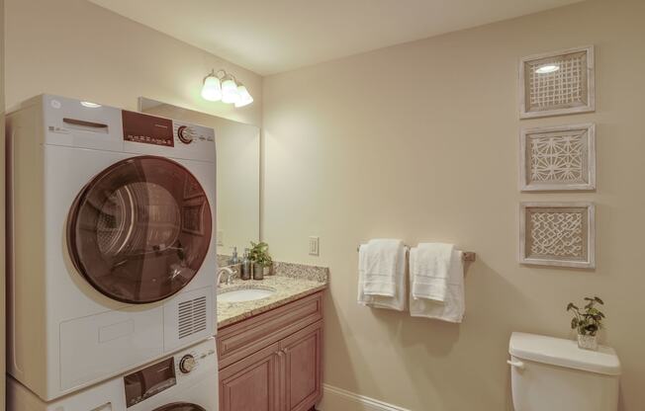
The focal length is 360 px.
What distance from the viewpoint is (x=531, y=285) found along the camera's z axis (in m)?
1.84

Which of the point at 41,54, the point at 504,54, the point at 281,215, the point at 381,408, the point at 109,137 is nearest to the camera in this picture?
the point at 109,137

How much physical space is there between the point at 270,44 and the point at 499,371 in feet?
7.54

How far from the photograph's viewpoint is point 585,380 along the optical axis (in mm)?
1545

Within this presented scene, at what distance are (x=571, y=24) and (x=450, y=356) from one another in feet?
6.07

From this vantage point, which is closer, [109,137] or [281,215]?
[109,137]

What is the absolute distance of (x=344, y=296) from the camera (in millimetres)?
2410

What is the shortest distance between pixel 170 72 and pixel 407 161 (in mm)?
1493

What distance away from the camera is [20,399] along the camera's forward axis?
1.18m

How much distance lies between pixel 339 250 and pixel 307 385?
90cm

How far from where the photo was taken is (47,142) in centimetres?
104

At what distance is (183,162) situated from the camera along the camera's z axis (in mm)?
1387

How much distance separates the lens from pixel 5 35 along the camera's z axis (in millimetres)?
1451

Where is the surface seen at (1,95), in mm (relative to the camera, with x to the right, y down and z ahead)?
(-1120, -385, 1244)

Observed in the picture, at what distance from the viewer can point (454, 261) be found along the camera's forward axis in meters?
1.92

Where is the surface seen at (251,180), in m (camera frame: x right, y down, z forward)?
(-0.53, -0.19, 2.66)

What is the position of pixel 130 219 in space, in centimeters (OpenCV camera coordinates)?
(-66, 5, 123)

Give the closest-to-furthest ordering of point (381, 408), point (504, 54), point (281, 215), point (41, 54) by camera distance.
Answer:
point (41, 54)
point (504, 54)
point (381, 408)
point (281, 215)

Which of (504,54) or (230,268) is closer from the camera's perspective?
(504,54)

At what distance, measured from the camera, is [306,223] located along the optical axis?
8.35 feet

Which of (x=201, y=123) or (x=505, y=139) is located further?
(x=201, y=123)

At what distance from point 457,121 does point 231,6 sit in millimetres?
1343

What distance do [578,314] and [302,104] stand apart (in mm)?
2052
